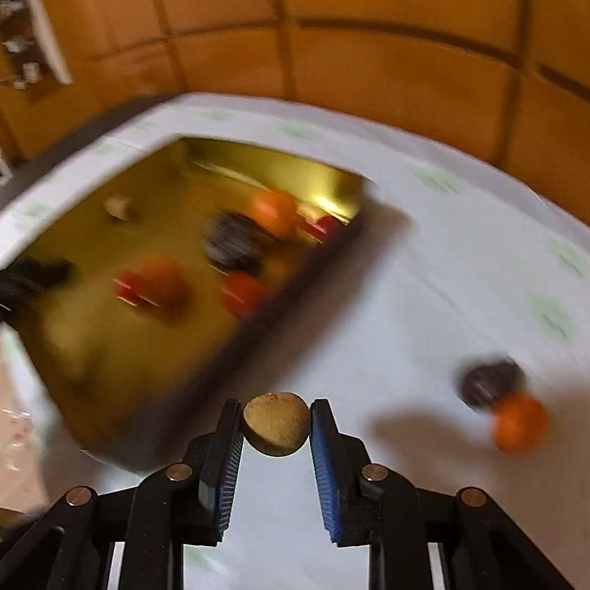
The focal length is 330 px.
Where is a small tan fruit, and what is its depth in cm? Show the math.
Location: (275, 423)
Opposite edges: (276, 392), (276, 457)
Size in pixels = 457 - 392 = 65 px
Actual size: about 2.3 cm
Depth = focal length * actual size / size in pixels = 330 * 2.3 / 65 = 11.7 cm
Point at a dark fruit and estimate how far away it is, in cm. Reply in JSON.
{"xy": [491, 382], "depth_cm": 17.0}
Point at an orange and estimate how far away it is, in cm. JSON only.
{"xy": [520, 423], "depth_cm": 15.3}
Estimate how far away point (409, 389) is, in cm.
20.5
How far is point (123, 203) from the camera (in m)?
0.338
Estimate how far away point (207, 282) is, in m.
0.276
